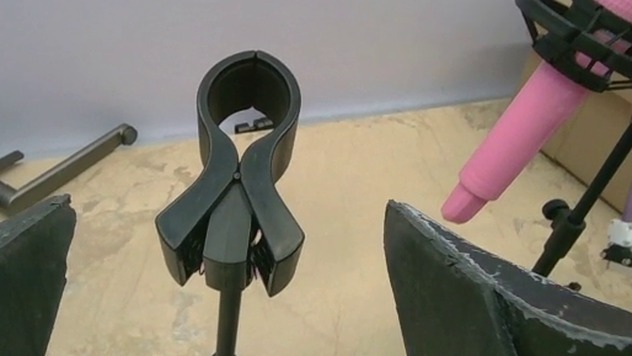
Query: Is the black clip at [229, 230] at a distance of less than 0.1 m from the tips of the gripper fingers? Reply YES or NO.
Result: YES
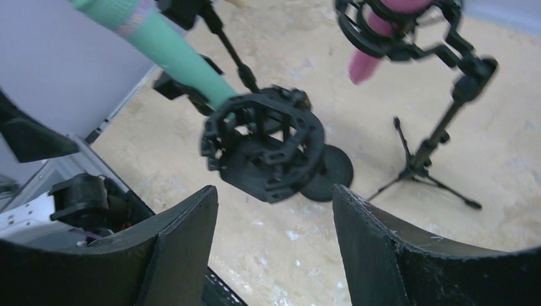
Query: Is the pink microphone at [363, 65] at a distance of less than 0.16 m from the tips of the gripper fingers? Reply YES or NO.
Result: NO
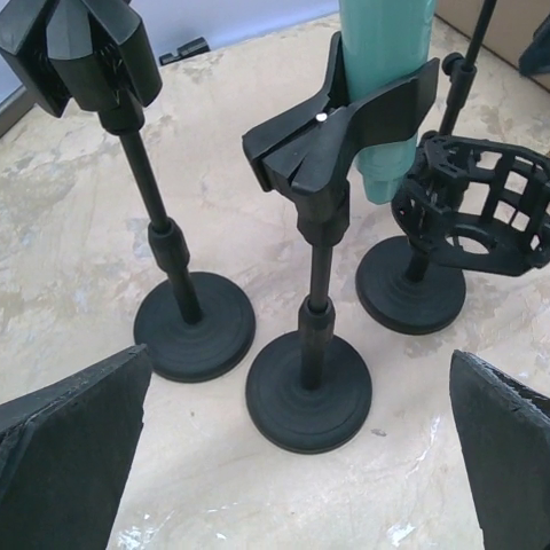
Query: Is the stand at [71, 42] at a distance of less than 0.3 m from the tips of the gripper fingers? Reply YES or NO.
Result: YES
